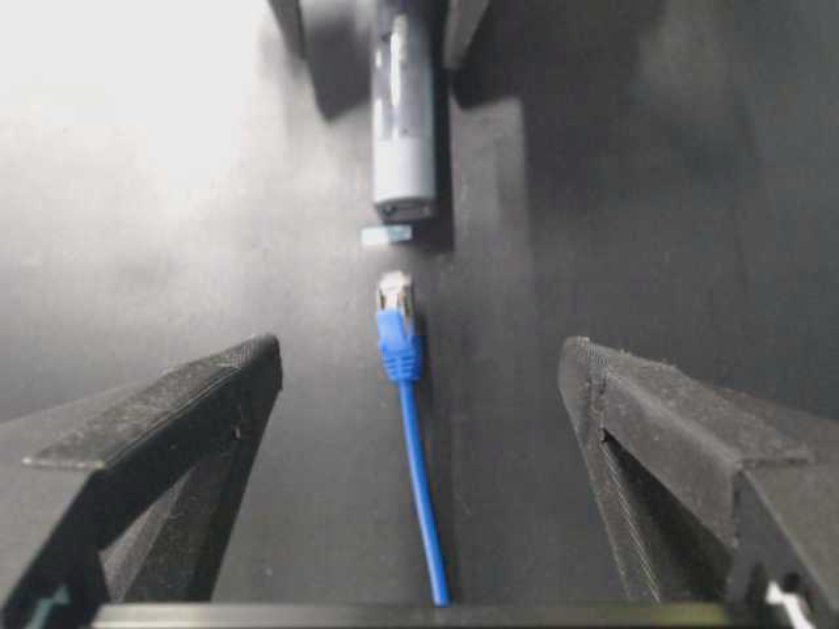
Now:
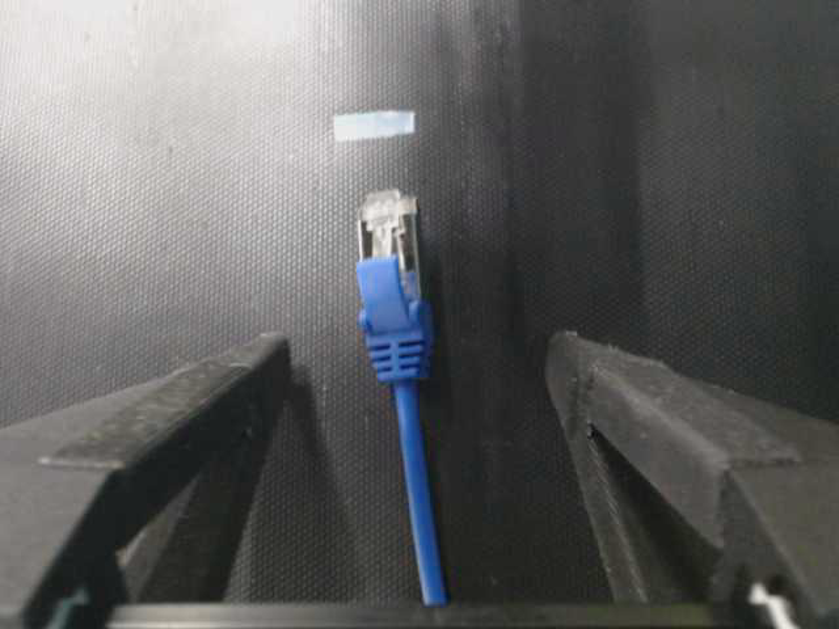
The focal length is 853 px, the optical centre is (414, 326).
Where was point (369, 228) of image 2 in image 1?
[383, 293]
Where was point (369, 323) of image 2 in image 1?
[384, 346]
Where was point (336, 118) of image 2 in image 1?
[363, 230]
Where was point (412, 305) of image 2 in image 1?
[408, 336]
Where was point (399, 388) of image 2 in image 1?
[402, 386]
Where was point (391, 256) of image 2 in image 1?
[396, 308]
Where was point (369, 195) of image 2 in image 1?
[383, 274]
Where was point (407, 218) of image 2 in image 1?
[405, 288]
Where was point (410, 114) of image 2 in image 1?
[407, 227]
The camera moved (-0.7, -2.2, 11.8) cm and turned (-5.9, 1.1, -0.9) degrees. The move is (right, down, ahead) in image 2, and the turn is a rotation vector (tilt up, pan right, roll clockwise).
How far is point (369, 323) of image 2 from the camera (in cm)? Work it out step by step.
Same point in image 1: (384, 346)
Lens distortion: small
Without the rotation = (384, 346) rotated by (5.9, -1.1, 0.9) degrees = (368, 257)
Parallax in y = 257 − 323 = -66 px
Pixels from centre = 257 − 326 = -69 px
Depth = (focal length × move down − pixels from centre × move ahead) ÷ parallax = (853 × (-2.2) − (-69) × 11.8) ÷ (-66) = (-1876.6 − (-814.2)) ÷ (-66) = -1062.4 ÷ (-66) = 16.1 cm
